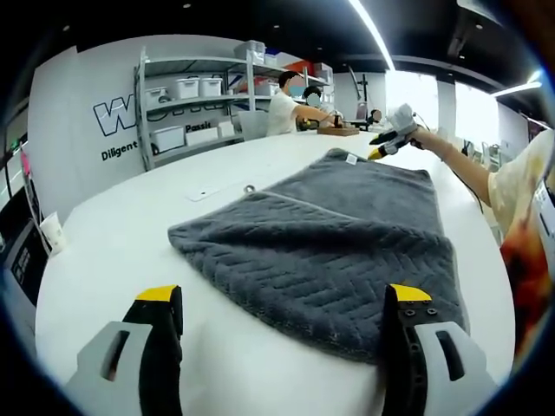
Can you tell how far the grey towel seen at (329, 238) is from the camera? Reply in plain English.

183 mm.

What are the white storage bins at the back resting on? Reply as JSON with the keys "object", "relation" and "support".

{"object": "white storage bins", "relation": "on", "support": "metal shelves"}

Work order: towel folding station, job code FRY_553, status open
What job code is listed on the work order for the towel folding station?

FRY_553

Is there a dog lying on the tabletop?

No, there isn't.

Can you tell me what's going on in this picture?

A dark grey, partly folded cloth lies on a white table in front of a gripper with yellow-tipped jaws, while people work in a bright room with storage shelves behind.

